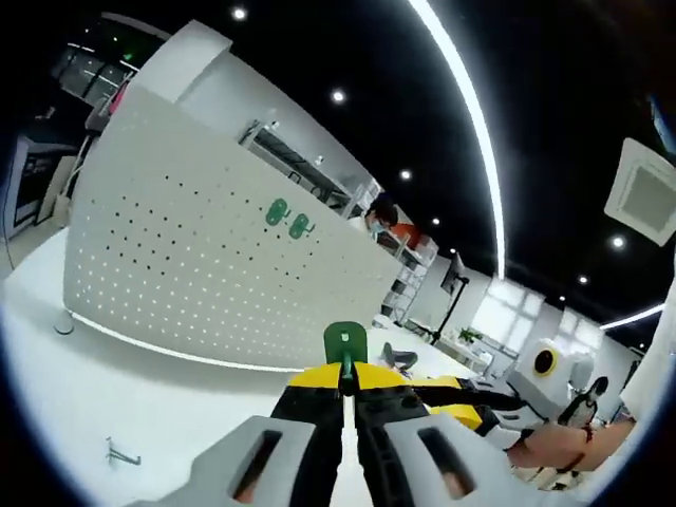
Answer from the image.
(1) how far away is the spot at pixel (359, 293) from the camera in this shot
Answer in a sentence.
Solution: Along the camera's viewing axis, the spot at pixel (359, 293) is 0.54 meters out.
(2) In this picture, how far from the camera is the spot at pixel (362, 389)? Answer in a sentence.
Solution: By my estimate, the spot at pixel (362, 389) is 0.08 meters from the camera.
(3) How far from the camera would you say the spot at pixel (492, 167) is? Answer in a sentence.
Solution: Along the camera's viewing axis, the spot at pixel (492, 167) is 1.71 meters out.
